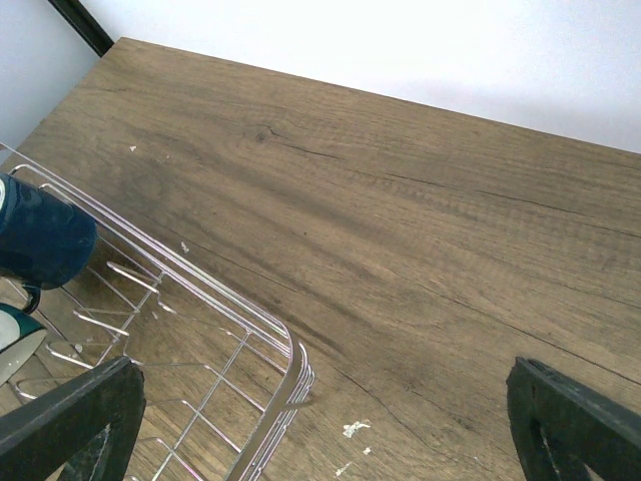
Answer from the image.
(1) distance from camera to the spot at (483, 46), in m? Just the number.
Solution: 0.299
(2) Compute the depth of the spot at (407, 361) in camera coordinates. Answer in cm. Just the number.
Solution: 28.3
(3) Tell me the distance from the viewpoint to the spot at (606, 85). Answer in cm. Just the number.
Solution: 27.3
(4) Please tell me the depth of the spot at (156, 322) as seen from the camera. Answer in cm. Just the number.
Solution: 36.2
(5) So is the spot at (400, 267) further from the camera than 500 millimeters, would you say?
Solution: nope
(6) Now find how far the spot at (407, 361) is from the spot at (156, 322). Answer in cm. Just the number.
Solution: 22.9
